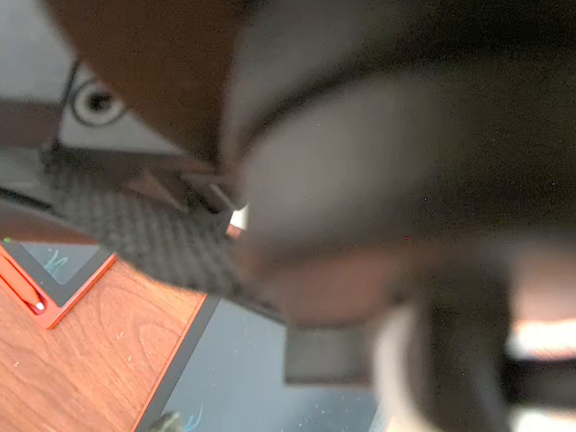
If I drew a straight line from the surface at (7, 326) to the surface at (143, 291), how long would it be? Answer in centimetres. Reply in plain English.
Between the surface at (7, 326) and the surface at (143, 291), the distance is 8.8 centimetres.
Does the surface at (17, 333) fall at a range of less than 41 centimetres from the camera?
yes
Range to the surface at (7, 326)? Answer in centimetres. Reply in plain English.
From where the picture was taken, the surface at (7, 326) is about 32.8 centimetres away.
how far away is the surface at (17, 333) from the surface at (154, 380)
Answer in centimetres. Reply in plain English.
The real-world distance between the surface at (154, 380) and the surface at (17, 333) is approximately 9.8 centimetres.
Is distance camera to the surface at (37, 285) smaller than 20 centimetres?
no
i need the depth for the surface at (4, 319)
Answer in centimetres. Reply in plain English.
The range from the camera to the surface at (4, 319) is 33.0 centimetres.
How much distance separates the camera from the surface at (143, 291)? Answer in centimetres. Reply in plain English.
The depth of the surface at (143, 291) is 31.1 centimetres.
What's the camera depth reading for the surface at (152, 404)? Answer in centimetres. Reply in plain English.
The camera's distance to the surface at (152, 404) comes out to 29.1 centimetres.
